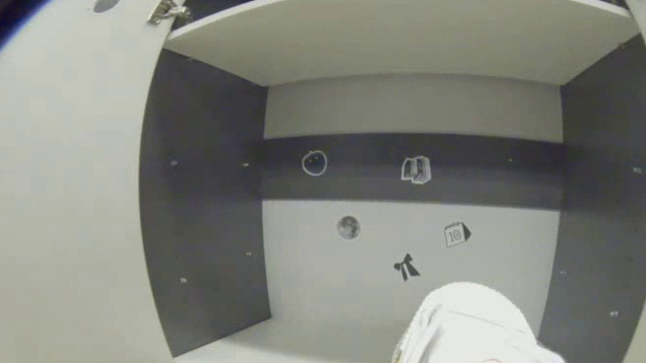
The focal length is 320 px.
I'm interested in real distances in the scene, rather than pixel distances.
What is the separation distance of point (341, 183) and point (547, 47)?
38.2cm

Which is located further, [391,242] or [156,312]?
[391,242]

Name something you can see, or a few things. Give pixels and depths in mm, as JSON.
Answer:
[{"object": "grey two-door shoe cabinet", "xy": [403, 27], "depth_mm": 321}]

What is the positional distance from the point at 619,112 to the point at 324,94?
439 mm

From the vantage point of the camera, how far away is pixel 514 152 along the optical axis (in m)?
0.418

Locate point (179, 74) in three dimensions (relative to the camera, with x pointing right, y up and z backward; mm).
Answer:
(-191, 167, -357)

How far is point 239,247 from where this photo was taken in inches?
19.20

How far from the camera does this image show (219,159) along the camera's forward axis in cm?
45.2

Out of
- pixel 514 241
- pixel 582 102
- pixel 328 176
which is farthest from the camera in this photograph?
pixel 328 176

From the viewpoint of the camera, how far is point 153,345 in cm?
27.1

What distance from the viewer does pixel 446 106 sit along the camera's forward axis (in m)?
0.461

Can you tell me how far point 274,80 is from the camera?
0.535 metres

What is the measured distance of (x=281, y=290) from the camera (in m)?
0.546

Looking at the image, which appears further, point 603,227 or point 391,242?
point 391,242

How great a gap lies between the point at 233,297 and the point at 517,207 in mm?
469

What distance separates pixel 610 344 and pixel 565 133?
1.147 ft

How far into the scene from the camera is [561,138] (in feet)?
1.273

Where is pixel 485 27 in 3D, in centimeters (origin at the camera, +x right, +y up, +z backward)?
(15.9, 21.1, -28.2)
